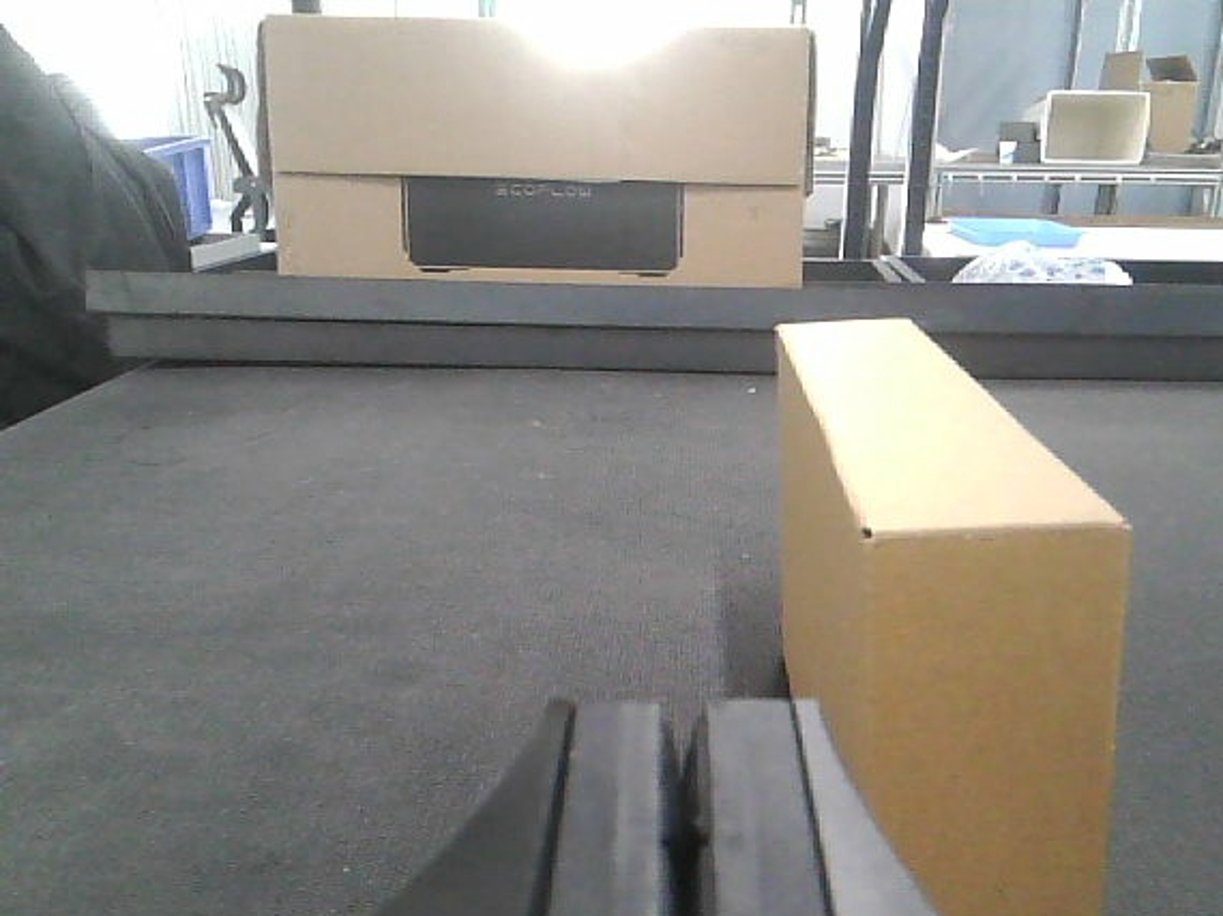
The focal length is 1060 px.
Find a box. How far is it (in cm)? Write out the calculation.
Pixel: (445, 151)
Opposite edges: (270, 143), (808, 159)
Span in pixels = sqrt((808 - 270)^2 + (159 - 143)^2) = 538 px
Physical span: about 46.4 cm
Distance = focal length * physical span / span in pixels = 1060 * 46.4 / 538 = 91.4 cm
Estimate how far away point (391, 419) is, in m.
0.800
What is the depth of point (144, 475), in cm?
68.1
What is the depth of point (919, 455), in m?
0.257
